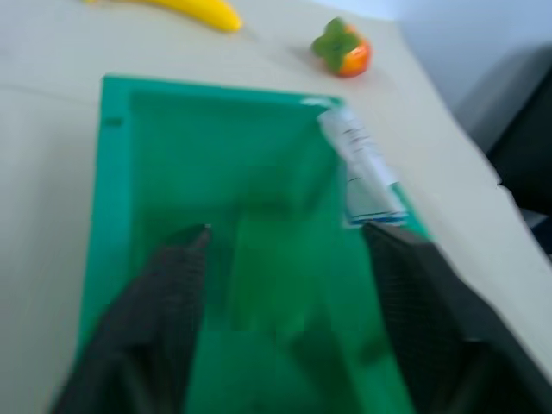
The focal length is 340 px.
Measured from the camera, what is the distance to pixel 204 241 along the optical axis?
0.102 meters

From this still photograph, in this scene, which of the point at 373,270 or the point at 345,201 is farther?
the point at 345,201

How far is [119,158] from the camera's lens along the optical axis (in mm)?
130

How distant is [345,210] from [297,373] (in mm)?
86

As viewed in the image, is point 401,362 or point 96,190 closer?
point 401,362

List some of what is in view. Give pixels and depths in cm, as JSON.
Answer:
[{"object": "white label", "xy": [362, 168], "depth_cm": 16.3}]

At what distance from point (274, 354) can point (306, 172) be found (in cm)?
10.4

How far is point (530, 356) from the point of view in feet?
0.195

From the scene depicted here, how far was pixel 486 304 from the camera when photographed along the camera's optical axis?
6.3 cm

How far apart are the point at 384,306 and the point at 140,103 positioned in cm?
13.5

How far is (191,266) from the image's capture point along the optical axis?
0.085 metres

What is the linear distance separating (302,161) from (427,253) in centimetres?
13.8

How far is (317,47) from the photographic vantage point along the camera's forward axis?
410 millimetres

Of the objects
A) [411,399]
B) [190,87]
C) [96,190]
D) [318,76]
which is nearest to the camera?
[411,399]

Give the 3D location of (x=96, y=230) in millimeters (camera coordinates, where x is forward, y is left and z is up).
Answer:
(108, 56, -8)

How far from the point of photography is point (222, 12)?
0.391 m

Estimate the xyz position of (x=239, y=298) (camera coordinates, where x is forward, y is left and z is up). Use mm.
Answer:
(188, 18, -51)

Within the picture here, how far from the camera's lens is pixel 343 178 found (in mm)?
173
